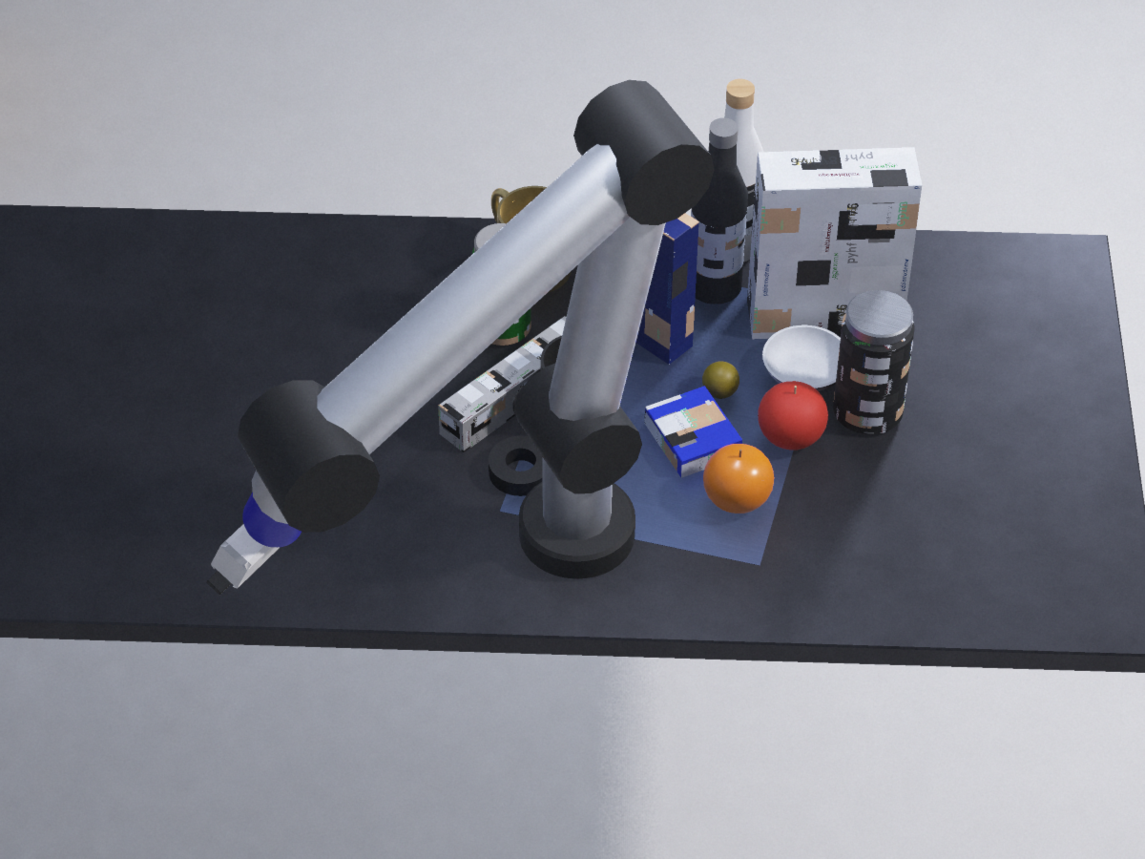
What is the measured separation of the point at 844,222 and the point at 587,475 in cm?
43.0

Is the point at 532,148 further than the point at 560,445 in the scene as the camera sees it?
Yes

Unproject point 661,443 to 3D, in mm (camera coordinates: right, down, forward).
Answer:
(93, 14, 2864)

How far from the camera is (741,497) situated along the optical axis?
276.9 cm

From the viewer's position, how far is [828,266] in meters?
2.904

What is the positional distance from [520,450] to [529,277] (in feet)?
1.626

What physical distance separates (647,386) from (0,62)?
6.568 feet

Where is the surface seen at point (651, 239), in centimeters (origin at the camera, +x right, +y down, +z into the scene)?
(7.1, -17.2, 247.7)

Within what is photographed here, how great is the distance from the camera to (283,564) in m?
2.764

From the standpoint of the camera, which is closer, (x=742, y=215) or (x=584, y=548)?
(x=584, y=548)

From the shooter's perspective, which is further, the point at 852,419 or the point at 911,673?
the point at 911,673

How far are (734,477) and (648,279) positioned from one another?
322 mm

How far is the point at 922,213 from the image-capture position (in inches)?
169.89

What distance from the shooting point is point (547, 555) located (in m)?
2.734

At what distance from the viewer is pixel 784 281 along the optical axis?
2.916 metres

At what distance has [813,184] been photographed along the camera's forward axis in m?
2.824

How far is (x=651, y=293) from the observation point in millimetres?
2901
